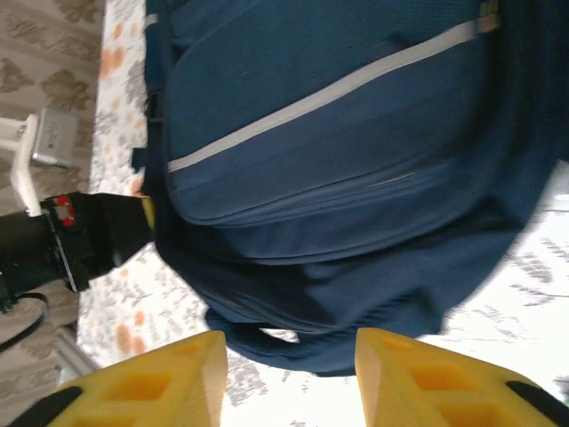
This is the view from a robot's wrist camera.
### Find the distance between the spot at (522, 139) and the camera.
approx. 16.2 cm

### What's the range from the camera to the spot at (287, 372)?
approx. 30.5 cm

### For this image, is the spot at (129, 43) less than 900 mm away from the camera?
yes

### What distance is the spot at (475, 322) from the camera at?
approx. 21.6 cm

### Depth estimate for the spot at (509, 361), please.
approx. 20.5 cm

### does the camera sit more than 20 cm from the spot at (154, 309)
yes

